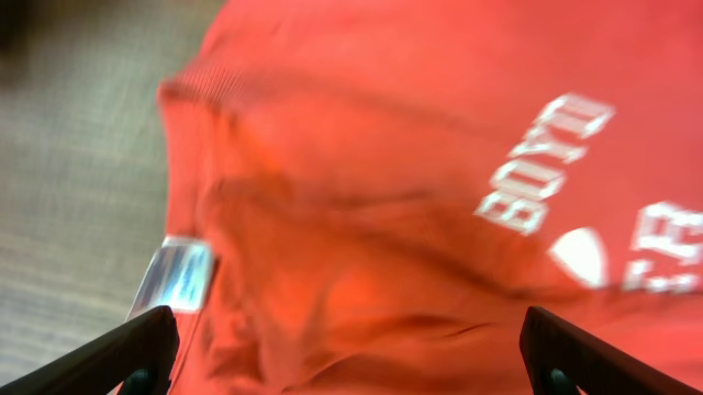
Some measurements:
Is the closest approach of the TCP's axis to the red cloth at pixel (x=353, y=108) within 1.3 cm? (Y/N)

N

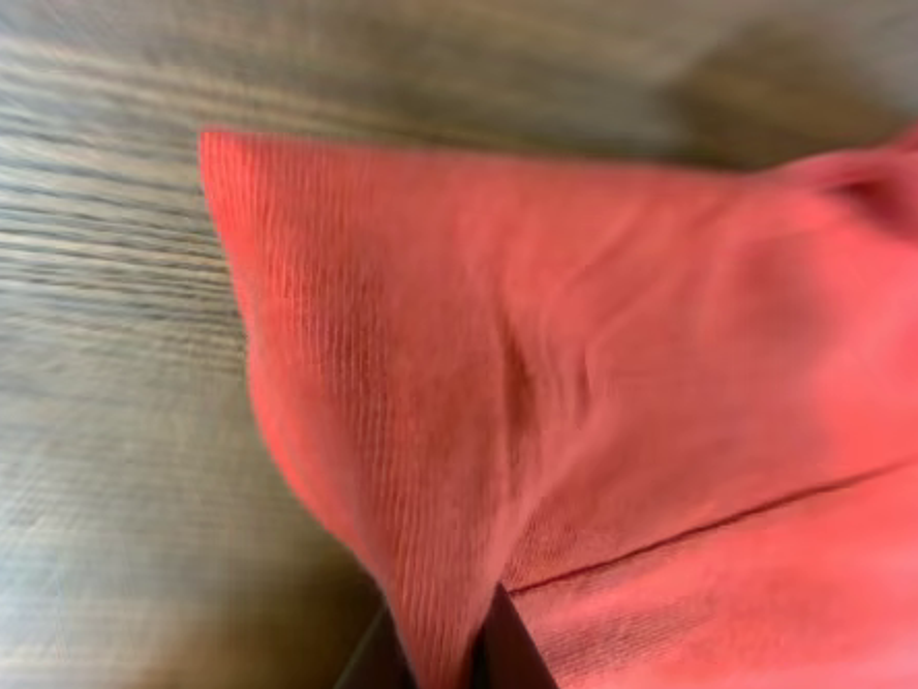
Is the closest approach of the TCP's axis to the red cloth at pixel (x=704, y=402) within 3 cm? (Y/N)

N

